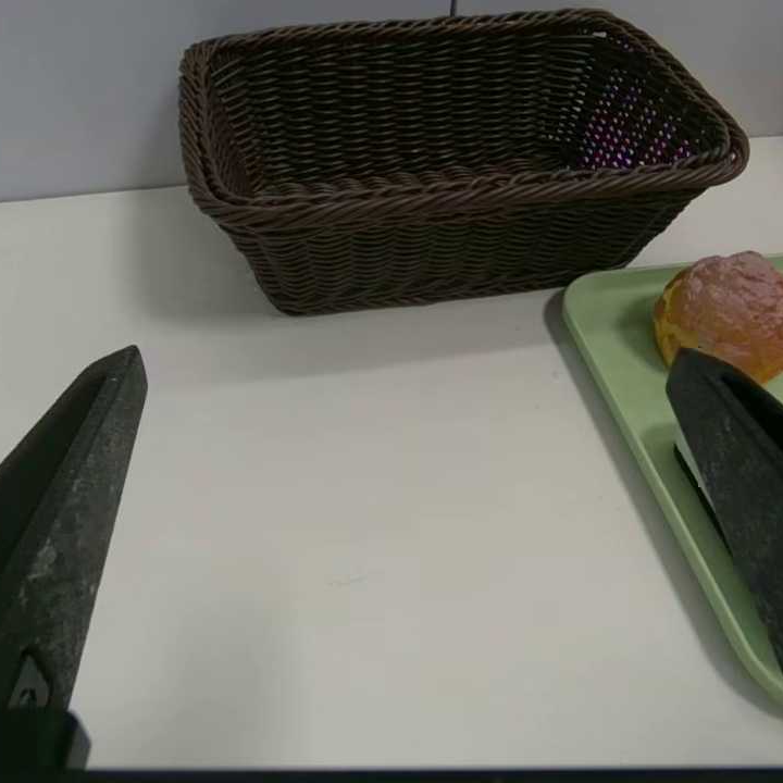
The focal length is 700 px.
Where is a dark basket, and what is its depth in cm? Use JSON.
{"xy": [454, 156], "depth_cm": 51.2}
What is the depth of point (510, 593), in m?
0.30
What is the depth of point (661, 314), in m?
0.38
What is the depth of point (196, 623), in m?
0.30
